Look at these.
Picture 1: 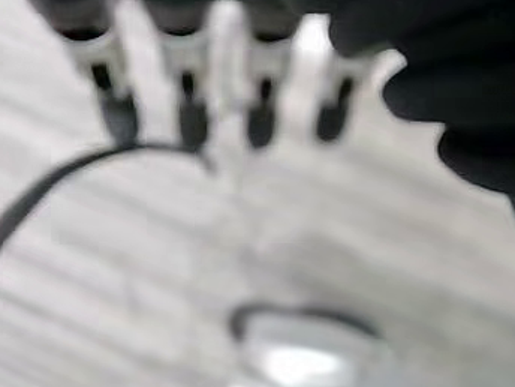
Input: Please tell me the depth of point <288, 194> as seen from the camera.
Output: Roughly 58.9 cm
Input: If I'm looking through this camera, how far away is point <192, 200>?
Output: Roughly 57.7 cm
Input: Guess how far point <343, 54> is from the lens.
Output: Roughly 7.5 cm
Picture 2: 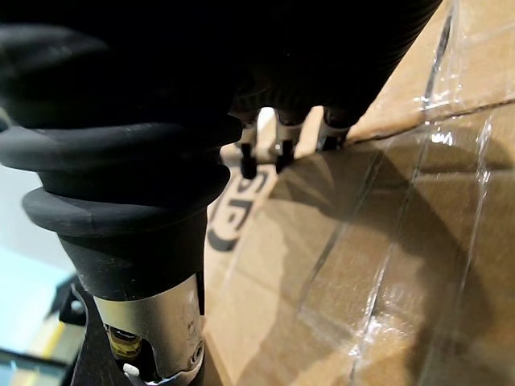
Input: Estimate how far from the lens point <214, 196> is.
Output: Roughly 6.7 cm
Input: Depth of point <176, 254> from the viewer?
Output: Roughly 6.8 cm
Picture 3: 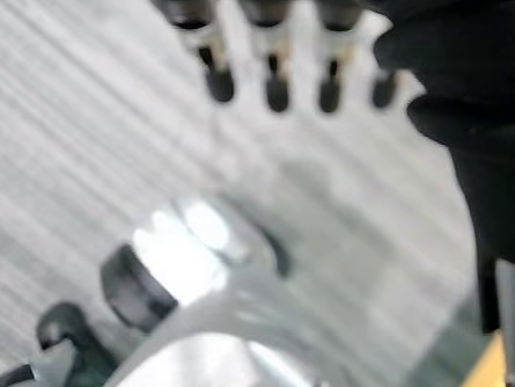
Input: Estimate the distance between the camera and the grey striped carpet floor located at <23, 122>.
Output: Roughly 55.4 cm
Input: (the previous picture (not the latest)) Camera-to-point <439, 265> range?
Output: Roughly 8.8 cm
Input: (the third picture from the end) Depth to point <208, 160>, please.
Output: Roughly 59.3 cm
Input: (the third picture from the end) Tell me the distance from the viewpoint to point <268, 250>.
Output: Roughly 56.6 cm
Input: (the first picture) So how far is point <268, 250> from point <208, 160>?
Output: Roughly 13.9 cm
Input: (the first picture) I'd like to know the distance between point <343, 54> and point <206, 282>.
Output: Roughly 49.7 cm
